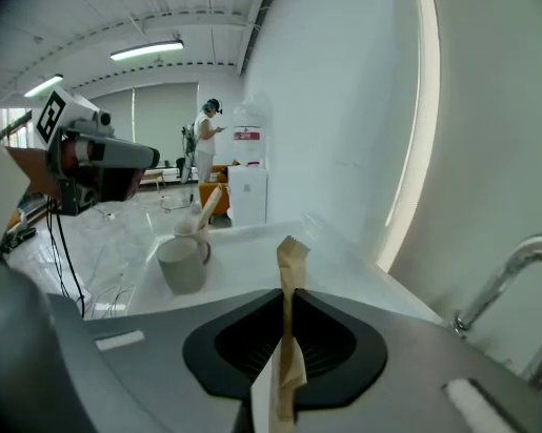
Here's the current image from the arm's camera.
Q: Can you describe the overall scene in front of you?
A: I see a white-walled room with a pale work surface that has some drinkware on it, and a thin tan strip sits in front of my black gripper parts. A dark piece of equipment with cables is on the left. In the background, a person in white clothing stands near a water dispenser.
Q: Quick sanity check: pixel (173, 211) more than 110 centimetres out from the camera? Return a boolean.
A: True
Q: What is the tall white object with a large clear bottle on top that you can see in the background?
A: It is a water dispenser.
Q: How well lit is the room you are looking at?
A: Brightly lit
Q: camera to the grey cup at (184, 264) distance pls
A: Close to 27.1 centimetres.
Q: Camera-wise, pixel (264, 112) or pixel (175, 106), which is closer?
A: Pixel (264, 112) is nearer.
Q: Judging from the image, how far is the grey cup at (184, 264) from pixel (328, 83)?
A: It comes to 61.8 centimetres.
